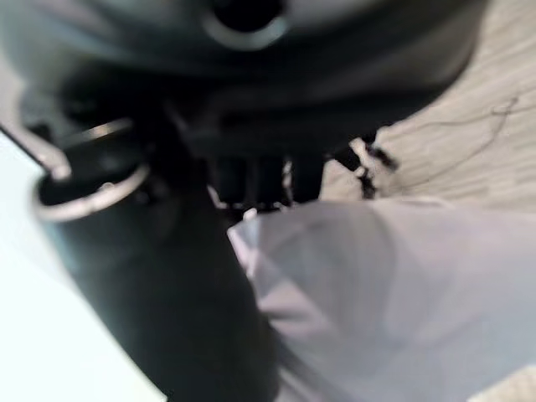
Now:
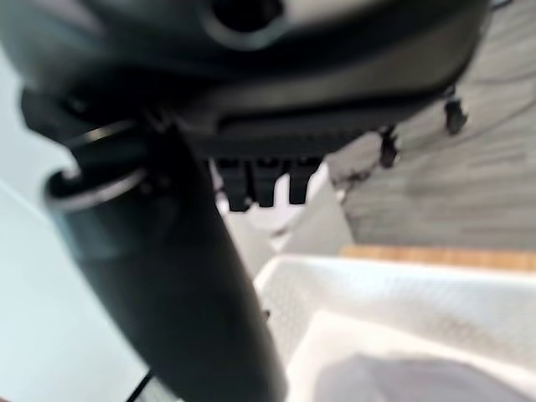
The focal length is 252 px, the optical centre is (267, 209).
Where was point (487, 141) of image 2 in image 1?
[455, 178]
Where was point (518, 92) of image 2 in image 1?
[477, 131]
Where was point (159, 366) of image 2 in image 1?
on the gripper
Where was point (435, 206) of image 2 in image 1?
hidden
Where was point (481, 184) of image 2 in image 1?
hidden
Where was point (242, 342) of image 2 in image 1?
on the gripper
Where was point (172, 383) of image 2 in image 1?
on the gripper
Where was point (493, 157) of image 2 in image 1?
[461, 191]
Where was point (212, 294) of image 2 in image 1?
on the gripper
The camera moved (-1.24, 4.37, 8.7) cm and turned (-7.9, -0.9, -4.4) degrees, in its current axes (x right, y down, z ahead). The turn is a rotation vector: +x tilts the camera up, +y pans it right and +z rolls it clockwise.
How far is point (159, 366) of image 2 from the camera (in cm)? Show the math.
In image 1: it moves with the camera, so can't triangulate
Estimated depth: about 6.5 cm
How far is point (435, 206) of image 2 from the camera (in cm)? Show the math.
In image 1: hidden, so can't triangulate
Estimated depth: about 101.3 cm
